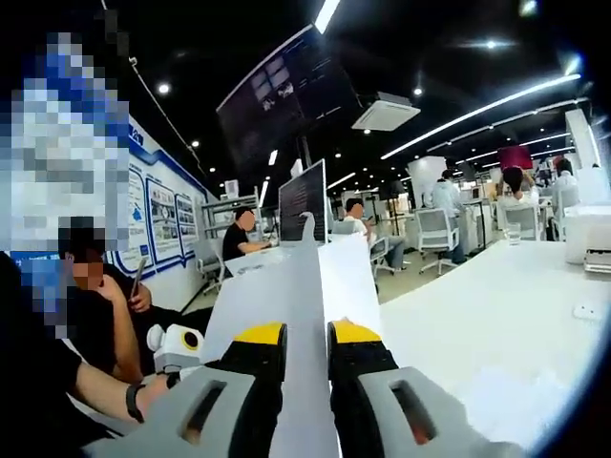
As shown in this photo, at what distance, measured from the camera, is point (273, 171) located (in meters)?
4.619

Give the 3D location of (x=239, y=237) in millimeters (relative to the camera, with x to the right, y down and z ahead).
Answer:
(-791, 64, 2299)

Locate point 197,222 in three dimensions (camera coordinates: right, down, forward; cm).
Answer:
(-231.4, -19.0, 384.7)

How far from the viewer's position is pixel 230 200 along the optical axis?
4085mm

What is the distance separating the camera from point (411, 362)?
21.6 centimetres

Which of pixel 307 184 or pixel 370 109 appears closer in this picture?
pixel 307 184

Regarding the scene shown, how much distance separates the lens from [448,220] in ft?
6.587

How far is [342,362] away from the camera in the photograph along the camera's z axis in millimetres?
70

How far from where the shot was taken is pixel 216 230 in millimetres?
4412

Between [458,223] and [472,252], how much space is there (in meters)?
0.567

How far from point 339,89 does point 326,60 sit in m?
0.108

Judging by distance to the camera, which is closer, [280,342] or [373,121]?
[280,342]

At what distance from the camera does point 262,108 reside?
0.603 metres

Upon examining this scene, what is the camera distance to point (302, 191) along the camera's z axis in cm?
62.9

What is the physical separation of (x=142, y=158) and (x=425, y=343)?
2.851 meters

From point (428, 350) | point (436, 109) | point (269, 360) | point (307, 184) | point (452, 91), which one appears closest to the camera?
point (269, 360)

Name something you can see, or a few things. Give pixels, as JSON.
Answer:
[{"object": "dark wristband", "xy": [134, 402]}, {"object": "white tabletop", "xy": [478, 335]}]

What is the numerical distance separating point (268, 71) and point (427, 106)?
3.499 metres
